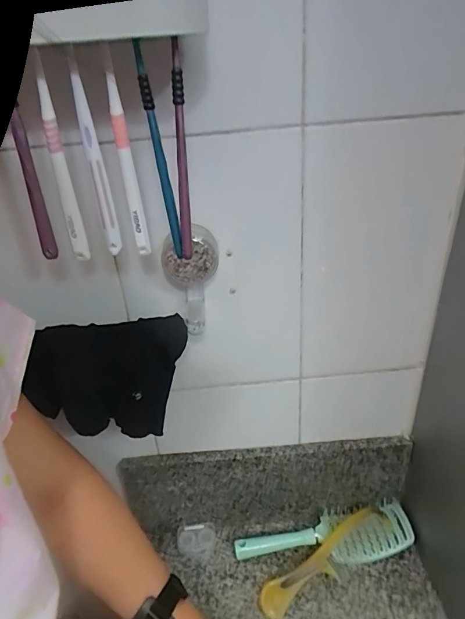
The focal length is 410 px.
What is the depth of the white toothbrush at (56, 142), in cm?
32.8
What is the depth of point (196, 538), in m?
0.61
